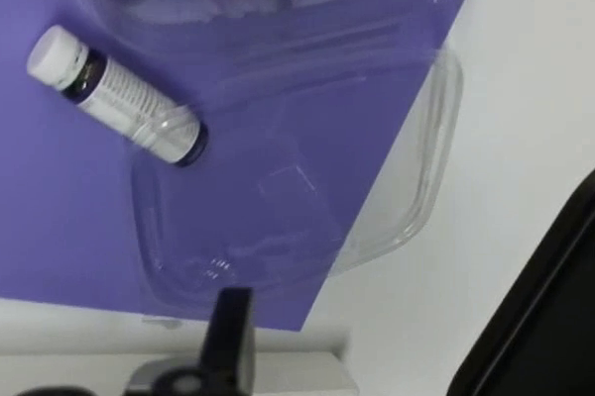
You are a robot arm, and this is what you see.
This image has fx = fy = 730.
max dimension of the bottle near (76, 69): 8 centimeters
distance camera to the bottle near (76, 69): 29 centimeters
